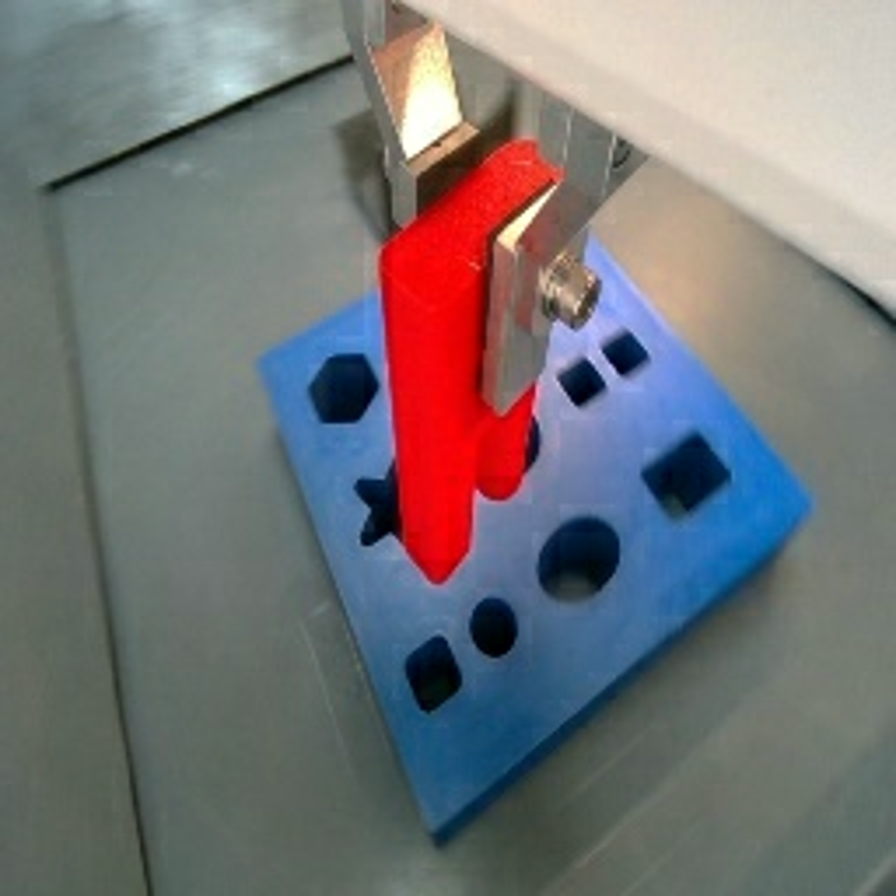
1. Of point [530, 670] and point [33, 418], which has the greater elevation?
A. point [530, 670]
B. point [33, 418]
A
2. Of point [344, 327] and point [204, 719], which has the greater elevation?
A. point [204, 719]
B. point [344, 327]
B
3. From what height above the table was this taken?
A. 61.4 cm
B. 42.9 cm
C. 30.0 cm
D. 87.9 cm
C
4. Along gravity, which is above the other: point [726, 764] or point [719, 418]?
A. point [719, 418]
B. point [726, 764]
A
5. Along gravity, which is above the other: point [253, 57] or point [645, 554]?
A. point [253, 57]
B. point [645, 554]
B
